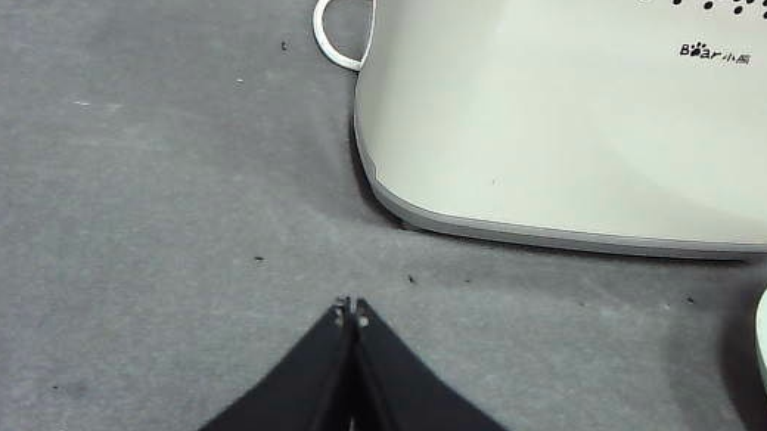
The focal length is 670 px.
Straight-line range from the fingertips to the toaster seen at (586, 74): 19 centimeters.
